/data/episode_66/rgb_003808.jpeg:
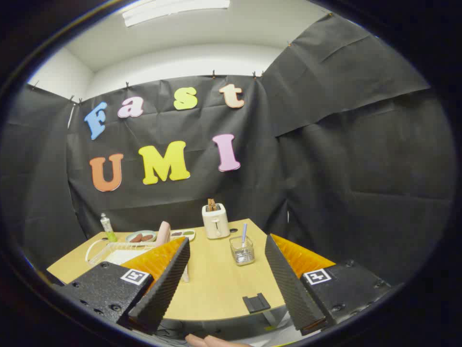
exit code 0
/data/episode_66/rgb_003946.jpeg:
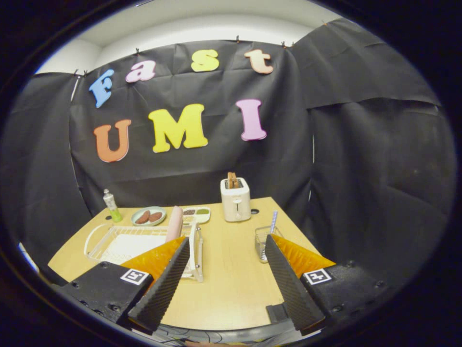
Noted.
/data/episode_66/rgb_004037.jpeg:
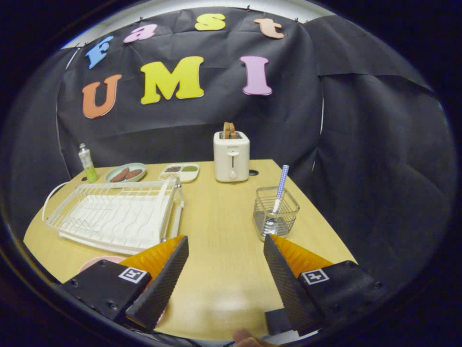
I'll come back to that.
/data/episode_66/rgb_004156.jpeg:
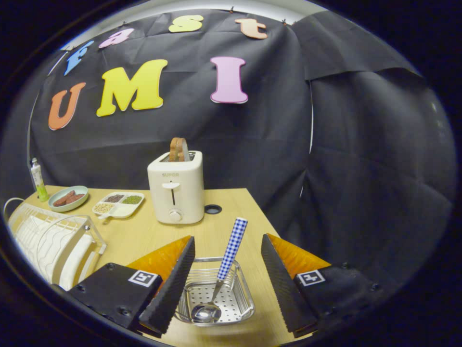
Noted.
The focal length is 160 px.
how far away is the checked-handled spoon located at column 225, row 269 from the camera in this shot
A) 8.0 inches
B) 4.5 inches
B
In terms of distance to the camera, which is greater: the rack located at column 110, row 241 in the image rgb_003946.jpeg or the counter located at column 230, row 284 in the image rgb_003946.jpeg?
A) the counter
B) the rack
B
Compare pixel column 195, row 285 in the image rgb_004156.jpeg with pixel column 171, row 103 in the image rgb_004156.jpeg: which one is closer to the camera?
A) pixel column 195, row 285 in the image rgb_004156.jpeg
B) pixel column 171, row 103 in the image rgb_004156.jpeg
A
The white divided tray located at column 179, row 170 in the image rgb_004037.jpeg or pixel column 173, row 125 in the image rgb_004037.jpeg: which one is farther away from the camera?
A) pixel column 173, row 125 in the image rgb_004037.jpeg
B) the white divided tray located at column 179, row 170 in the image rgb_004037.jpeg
A
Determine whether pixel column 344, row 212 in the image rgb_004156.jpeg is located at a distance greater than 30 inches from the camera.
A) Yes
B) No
B
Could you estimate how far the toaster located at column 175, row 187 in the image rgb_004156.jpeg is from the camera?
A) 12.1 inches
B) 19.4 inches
A
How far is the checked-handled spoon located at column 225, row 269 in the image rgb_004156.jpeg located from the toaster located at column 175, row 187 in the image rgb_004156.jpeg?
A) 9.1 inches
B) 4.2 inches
A
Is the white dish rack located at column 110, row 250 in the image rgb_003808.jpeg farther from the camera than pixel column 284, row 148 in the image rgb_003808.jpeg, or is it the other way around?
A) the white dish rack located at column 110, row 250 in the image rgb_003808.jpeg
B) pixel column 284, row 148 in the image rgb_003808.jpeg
B
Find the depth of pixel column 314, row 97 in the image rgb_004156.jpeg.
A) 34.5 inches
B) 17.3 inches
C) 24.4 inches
C
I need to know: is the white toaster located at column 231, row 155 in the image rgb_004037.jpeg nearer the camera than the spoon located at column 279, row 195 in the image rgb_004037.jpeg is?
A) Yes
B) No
B
